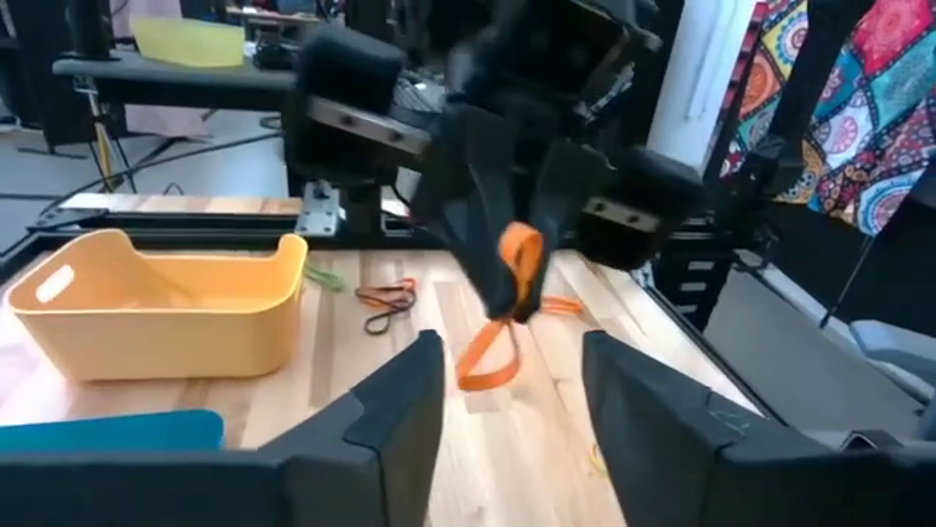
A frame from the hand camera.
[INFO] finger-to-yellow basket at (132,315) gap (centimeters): 35.2
